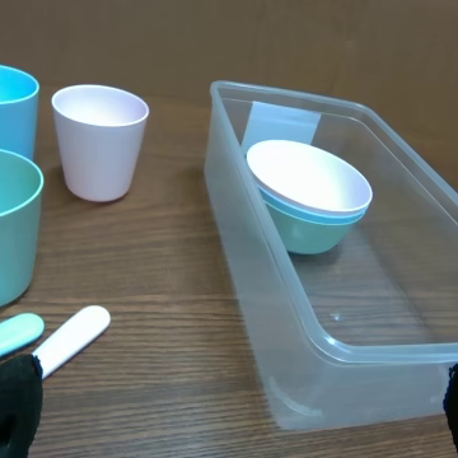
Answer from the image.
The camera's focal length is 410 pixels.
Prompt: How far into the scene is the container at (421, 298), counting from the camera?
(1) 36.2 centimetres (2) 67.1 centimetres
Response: 1

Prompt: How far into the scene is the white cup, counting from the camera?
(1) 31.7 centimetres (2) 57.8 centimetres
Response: 1

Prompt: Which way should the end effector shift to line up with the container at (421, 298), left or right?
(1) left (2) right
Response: 2

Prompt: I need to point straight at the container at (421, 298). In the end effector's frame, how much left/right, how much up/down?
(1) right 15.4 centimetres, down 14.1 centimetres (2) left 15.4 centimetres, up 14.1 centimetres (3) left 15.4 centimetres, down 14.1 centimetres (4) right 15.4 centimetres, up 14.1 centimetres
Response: 1

